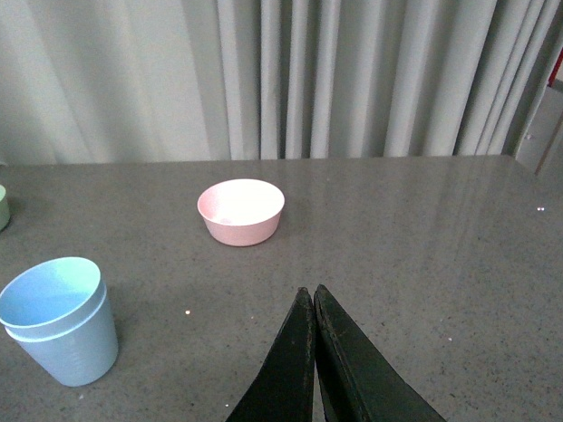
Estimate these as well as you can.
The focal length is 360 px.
In this picture, how far from the camera is pixel <206, 330>? Answer in centimeters. Just the number.
37.5
What depth does the camera see pixel <51, 313> at? Answer in centimeters. Just the number.
33.4
What's the z-distance of pixel <32, 370> from the camera? Answer in centimeters. Just the number.
33.6
What's the depth to pixel <276, 265>? Answer in centimeters. Just the number.
46.0
How far does pixel <51, 313> sit from pixel <32, 370>? Answer in centimeters. Just the number.
5.8
What's the depth of pixel <223, 50> in this frame? Answer in centimeters. Just the number.
61.1
Note to self: check how much farther pixel <409, 162> is from the camera than pixel <153, 239>. Answer in centimeters. Just the number.
21.7
